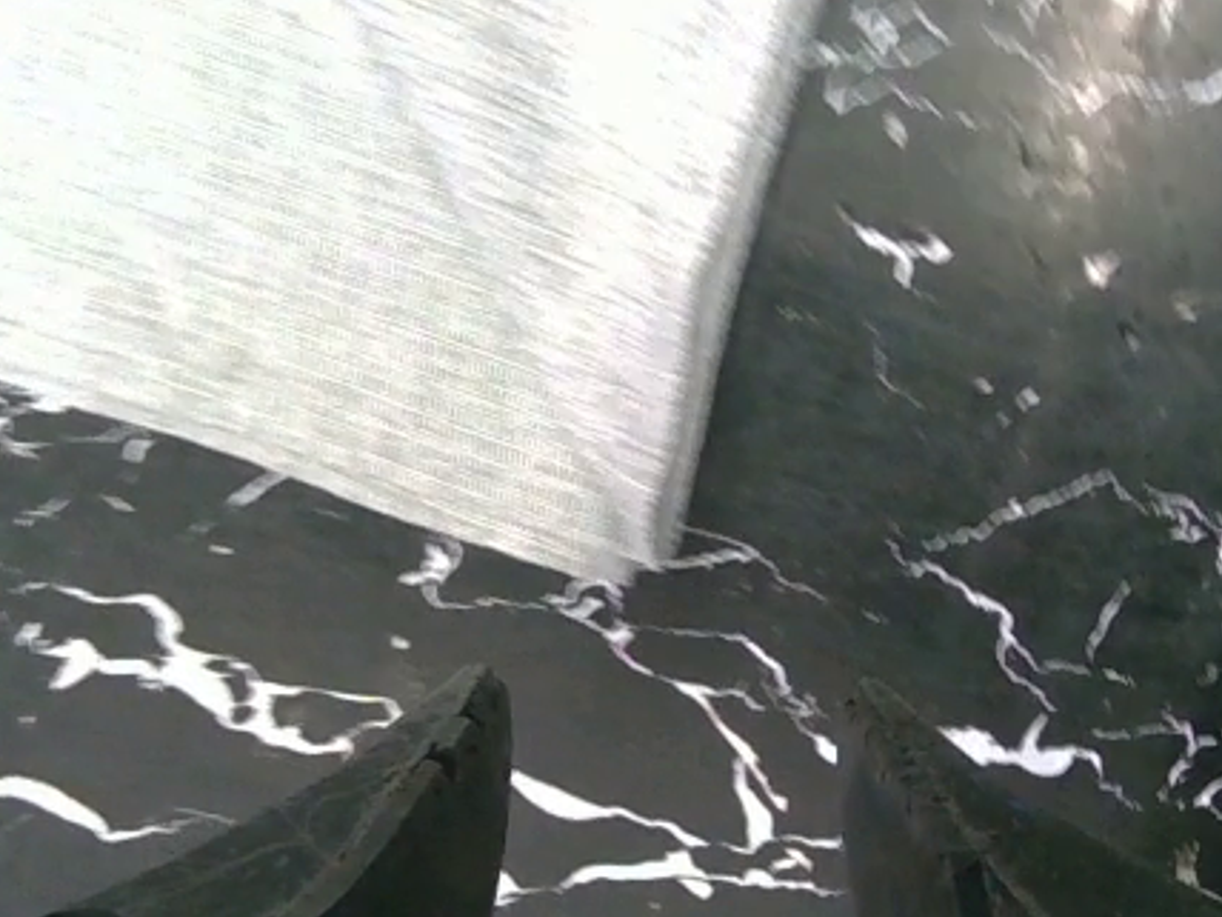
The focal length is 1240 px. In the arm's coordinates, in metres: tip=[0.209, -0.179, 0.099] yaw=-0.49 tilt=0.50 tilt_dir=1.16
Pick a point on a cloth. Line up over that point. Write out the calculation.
Cloth: pixel (244, 141)
Going straight down, the gripper lands at: (695, 467)
Error right in the picture ≈ -0.078 m
Error up in the picture ≈ 0.058 m
Picture right, in the arm's axes = (cos(yaw), sin(yaw)) = (cos(-0.49), sin(-0.49)) = (0.882, -0.471)
Picture up, in the arm's axes = (-sin(yaw), cos(yaw)) = (0.471, 0.882)
Move = error right × picture right + error up × picture up = -0.078 × (0.882, -0.471) + 0.058 × (0.471, 0.882) = (-0.041, 0.088) m
Target = tip + move = (0.209, -0.179) + (-0.041, 0.088) = (0.168, -0.091) m
Distance to move = √((-0.041)² + 0.088²) = 0.097 m
Lined up already (within 0.02 m)? 0.097 ≥ 0.02, so no
